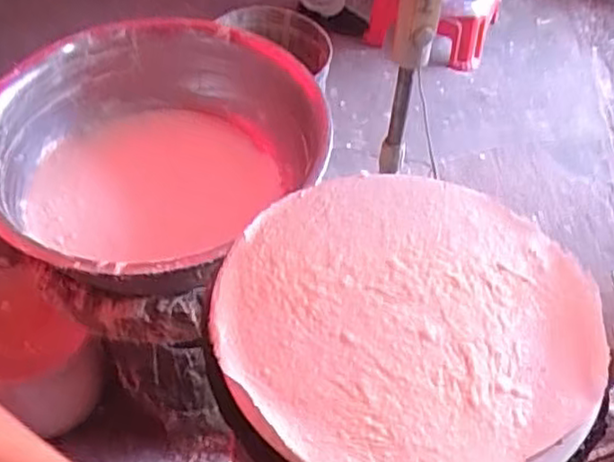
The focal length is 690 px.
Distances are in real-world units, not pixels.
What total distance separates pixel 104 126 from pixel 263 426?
817 millimetres

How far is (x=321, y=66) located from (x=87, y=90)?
641mm

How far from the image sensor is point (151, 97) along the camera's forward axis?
1236mm

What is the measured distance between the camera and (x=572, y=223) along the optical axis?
2037mm

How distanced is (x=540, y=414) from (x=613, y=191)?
5.791 feet

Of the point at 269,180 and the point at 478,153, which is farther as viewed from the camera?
the point at 478,153

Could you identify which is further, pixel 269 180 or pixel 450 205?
pixel 269 180

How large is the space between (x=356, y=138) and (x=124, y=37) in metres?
1.26

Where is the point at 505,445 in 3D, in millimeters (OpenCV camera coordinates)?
(171, 184, 602)

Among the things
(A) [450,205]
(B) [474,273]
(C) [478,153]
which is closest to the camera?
(B) [474,273]

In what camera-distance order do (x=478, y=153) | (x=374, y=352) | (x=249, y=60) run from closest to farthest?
(x=374, y=352) < (x=249, y=60) < (x=478, y=153)

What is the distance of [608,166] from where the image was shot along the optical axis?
228.5cm

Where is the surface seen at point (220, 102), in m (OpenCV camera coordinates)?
(-0.156, -0.231, 1.240)

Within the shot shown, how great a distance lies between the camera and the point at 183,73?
1216mm

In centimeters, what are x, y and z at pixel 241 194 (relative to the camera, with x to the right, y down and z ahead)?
(-11.3, -6.4, 120.3)

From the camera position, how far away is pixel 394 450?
1.955 feet

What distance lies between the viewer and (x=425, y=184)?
0.83 metres

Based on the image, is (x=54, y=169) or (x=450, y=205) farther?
(x=54, y=169)

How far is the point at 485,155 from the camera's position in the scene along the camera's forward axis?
240.8cm

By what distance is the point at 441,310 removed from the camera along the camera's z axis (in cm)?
68.9

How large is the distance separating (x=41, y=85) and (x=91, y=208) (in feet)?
0.70

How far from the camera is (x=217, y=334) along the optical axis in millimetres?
658

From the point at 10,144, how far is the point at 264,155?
410mm
